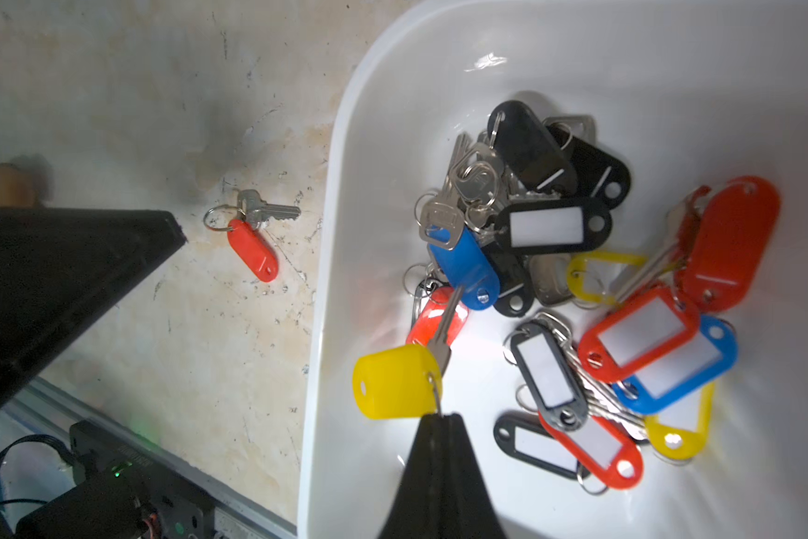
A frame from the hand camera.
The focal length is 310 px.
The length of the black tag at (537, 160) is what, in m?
0.047
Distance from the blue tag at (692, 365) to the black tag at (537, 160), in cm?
9.8
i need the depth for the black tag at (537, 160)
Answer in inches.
5.2
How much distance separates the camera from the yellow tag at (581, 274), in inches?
5.6
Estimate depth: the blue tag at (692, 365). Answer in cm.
12.3
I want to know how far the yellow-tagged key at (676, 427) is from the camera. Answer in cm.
13.3
